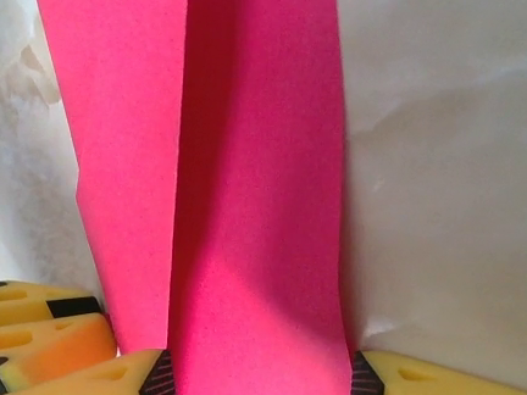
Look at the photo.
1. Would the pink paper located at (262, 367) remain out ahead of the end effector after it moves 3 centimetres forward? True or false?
False
